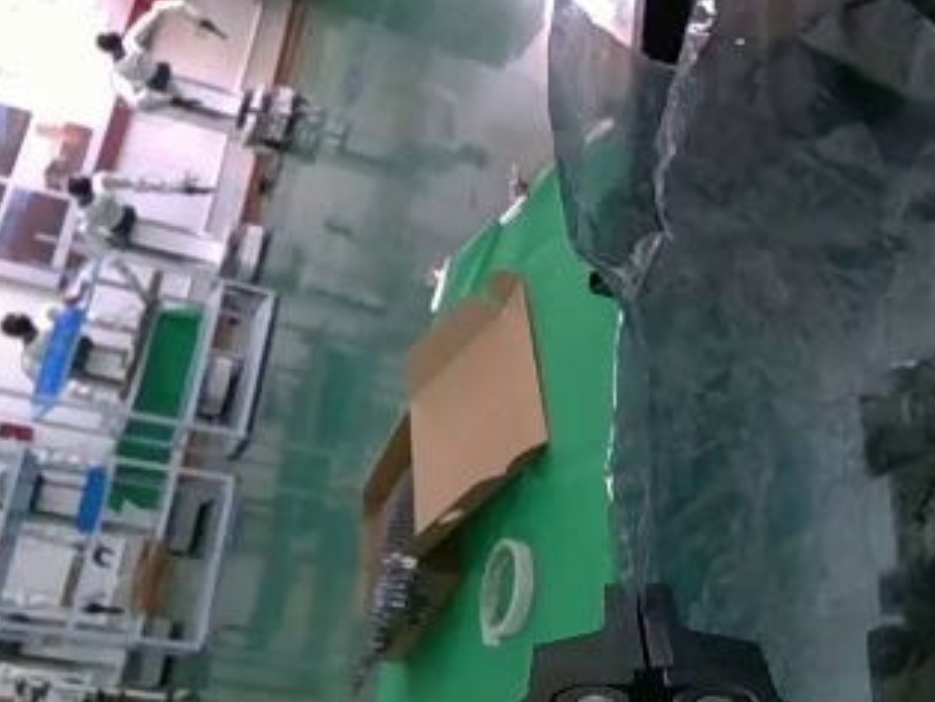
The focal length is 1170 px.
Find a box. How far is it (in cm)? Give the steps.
Pixel: (471, 426)
Edges: (417, 581), (516, 279)
Apparent size = √((516 - 417)² + (581 - 279)²) = 318 px
Physical size ≈ 33.3 cm
Distance from the camera = focal length × physical size / apparent size = 1170 × 33.3 / 318 = 122.5 cm
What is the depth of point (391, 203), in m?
4.975
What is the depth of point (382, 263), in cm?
480.8
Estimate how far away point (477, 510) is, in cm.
120.6
